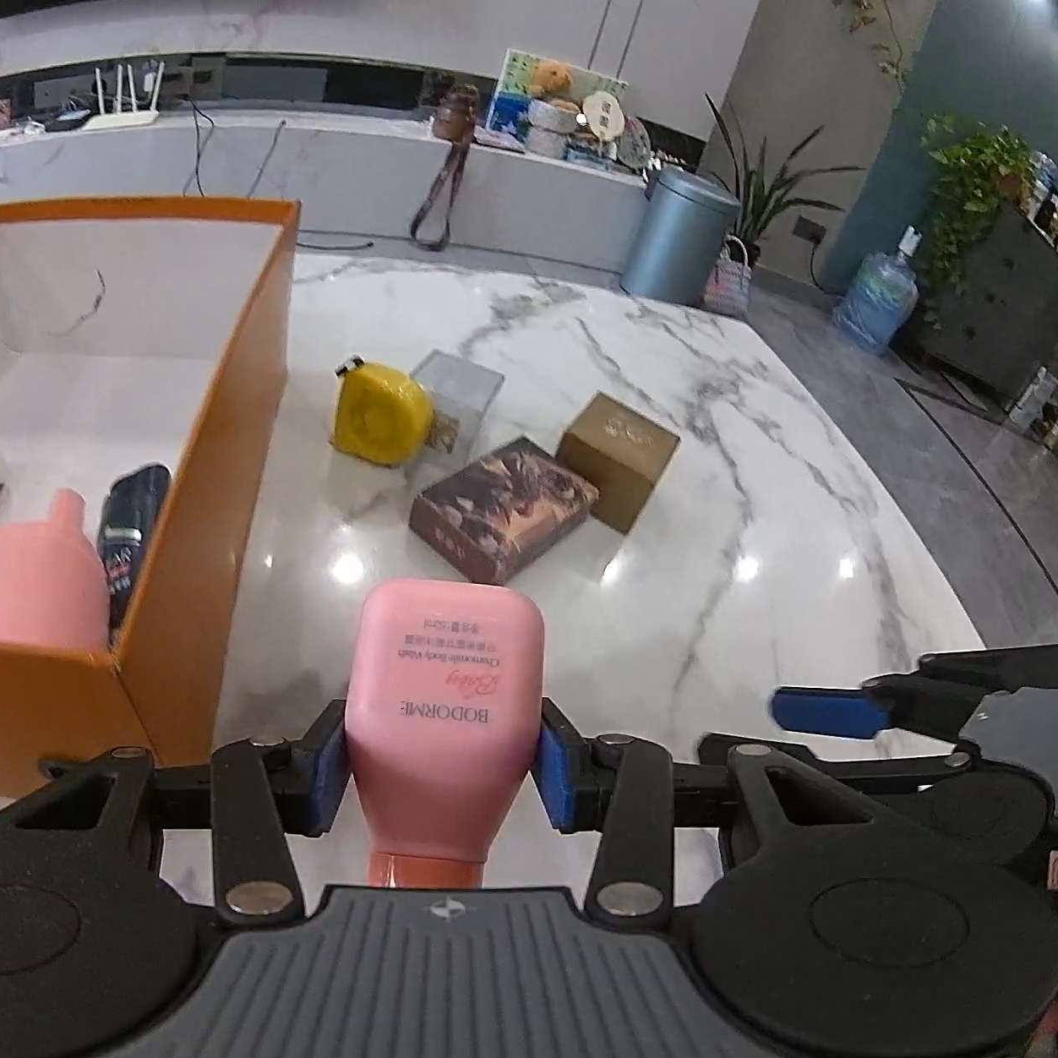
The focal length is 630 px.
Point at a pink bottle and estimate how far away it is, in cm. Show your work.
Position in the image: (445, 680)
Opposite edges: (346, 729), (536, 740)
Size in the image = √((536 − 346)² + (740 − 729)²) = 190 px
Real size ≈ 3.9 cm
Distance from the camera = focal length × real size / size in the image = 630 × 3.9 / 190 = 12.9 cm
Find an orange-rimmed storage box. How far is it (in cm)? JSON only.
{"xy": [89, 337], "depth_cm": 34.4}
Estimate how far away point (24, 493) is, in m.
0.279
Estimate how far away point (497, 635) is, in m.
0.133
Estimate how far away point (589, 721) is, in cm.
27.0
